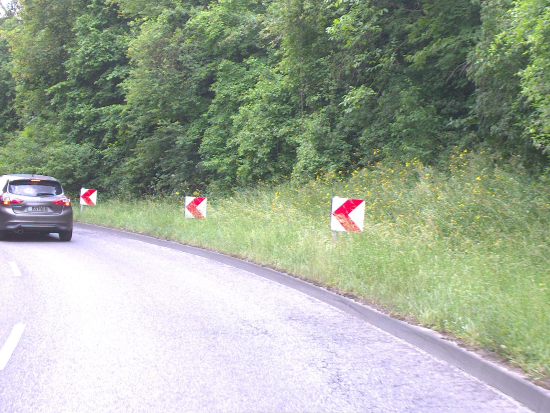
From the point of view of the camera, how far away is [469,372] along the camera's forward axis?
9498 millimetres

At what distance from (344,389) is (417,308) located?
3.39 metres

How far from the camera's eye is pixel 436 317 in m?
11.3

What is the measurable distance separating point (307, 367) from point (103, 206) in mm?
25751

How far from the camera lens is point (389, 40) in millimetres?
25349

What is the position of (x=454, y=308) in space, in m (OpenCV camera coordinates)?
(1.67, 0.94, 10.94)

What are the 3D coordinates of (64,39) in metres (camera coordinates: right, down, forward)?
(-7.89, -6.23, 44.24)

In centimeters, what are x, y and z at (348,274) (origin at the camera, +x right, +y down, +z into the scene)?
(96, 88, 1525)

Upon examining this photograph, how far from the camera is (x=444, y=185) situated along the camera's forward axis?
715 inches

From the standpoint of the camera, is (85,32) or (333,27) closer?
(333,27)

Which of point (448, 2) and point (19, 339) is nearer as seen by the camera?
point (19, 339)

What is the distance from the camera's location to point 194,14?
3423 cm

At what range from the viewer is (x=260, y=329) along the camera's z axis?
40.4 feet

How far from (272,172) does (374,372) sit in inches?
789

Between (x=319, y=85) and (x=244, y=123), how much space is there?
3.78 metres

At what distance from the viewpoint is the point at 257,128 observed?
3009 cm

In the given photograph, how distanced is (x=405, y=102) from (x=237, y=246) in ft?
16.7

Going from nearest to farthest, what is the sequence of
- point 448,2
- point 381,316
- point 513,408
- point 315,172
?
point 513,408 < point 381,316 < point 448,2 < point 315,172

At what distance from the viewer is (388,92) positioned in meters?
27.0

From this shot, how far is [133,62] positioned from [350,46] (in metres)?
14.6

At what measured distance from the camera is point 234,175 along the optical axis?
3332 centimetres

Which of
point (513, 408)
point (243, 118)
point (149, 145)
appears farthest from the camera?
point (149, 145)

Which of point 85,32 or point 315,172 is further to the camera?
point 85,32
